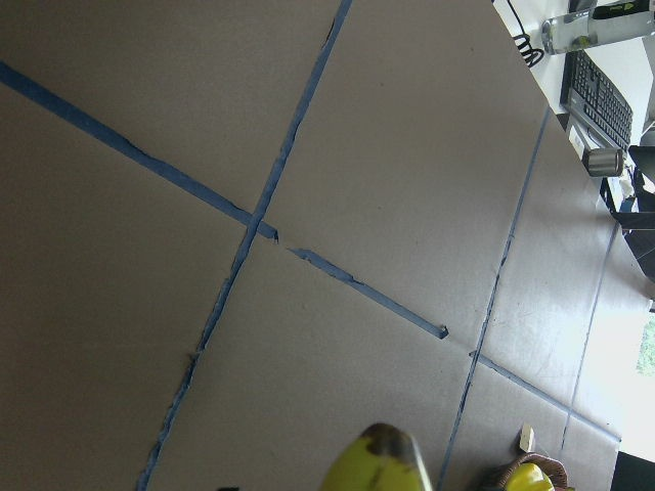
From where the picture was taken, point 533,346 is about 0.640 meters away.
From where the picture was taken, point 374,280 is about 0.433 meters away.
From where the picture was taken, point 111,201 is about 0.284 meters away.
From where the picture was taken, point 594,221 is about 0.733 meters away.
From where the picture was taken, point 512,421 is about 0.619 meters away.
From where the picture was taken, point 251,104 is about 0.338 meters away.
